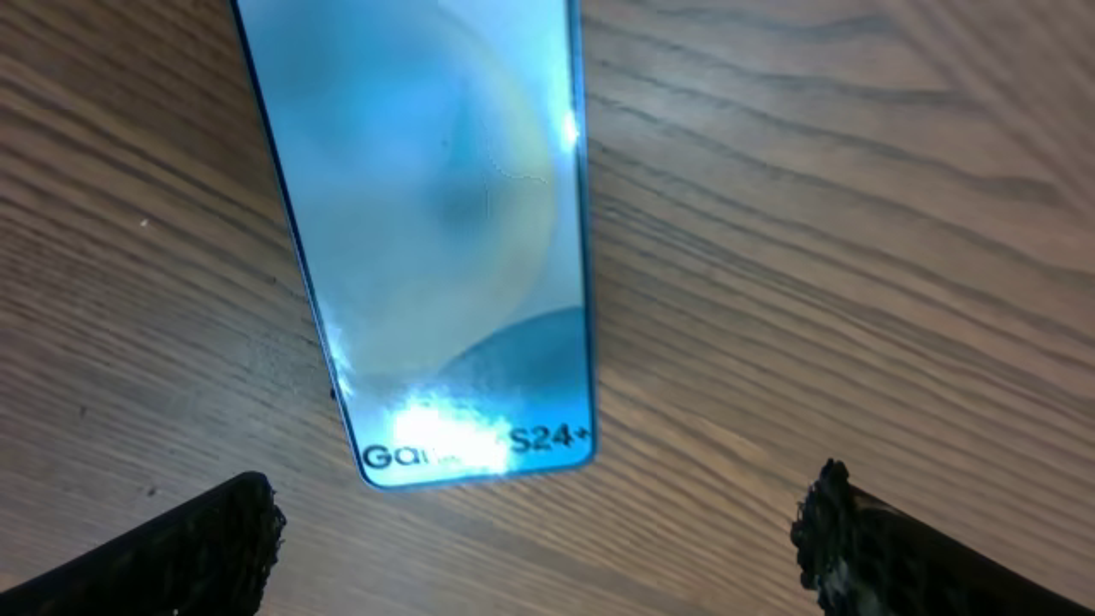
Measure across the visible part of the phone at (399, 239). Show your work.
Real size ≈ 7.3 cm
Endpoints: (297, 244), (588, 231)
Size in pixels = √((588 − 297)² + (244 − 231)²) = 291 px
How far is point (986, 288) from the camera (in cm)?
17.5
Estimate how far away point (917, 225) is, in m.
0.164
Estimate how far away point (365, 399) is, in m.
0.157
